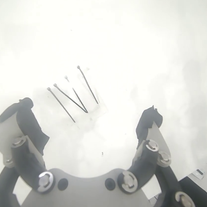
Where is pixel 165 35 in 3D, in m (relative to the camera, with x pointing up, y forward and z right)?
(0.165, 0.296, 0.147)

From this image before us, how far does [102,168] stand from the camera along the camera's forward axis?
279 mm

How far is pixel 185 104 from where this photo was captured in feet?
1.131

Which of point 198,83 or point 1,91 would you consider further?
point 198,83

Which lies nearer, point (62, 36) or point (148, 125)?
point (148, 125)

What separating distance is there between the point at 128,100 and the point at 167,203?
0.744 ft

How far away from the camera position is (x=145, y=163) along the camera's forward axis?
7.6 cm

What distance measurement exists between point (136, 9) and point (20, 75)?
287mm

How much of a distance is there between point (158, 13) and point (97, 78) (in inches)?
8.27

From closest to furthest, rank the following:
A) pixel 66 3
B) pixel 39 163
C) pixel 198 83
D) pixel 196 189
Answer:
pixel 39 163, pixel 66 3, pixel 198 83, pixel 196 189

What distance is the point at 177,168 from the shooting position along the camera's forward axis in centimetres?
36.5

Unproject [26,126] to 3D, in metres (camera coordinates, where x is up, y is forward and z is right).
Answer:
(-0.019, 0.083, -0.065)

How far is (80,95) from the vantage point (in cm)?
24.3

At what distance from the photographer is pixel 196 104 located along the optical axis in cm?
35.7

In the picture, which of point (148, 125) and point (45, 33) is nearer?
point (148, 125)

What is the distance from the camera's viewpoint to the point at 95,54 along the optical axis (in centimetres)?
24.4

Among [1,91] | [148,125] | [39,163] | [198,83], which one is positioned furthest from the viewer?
[198,83]

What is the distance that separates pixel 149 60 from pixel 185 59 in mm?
108

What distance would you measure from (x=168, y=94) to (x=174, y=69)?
0.064m

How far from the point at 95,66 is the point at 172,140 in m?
0.303

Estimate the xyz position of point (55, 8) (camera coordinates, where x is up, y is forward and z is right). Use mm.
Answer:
(185, 208, -95)

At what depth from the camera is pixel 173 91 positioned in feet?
1.066

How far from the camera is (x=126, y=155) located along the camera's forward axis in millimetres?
300
